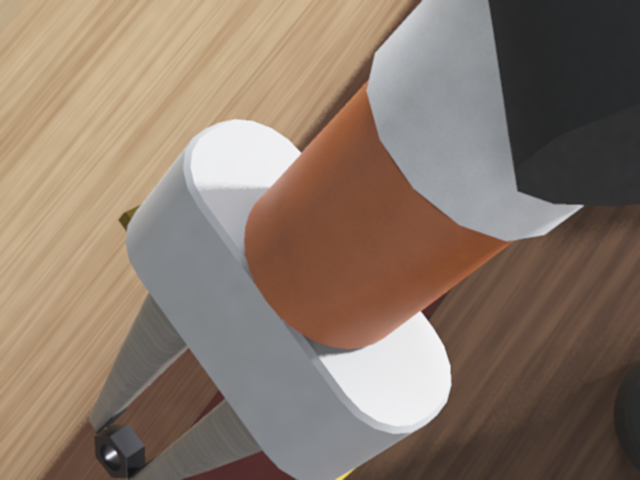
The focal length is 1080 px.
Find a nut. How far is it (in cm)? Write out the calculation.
Location: (119, 451)
Edge pixels: (103, 430), (135, 471)
Span in the image = √((135 - 103)² + (471 - 430)²) = 52 px
Physical span ≈ 2.1 cm
Distance = focal length × physical span / span in the image = 1080 × 2.1 / 52 = 43.6 cm
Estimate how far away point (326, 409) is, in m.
0.31
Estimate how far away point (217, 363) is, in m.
0.34
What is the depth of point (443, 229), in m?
0.26
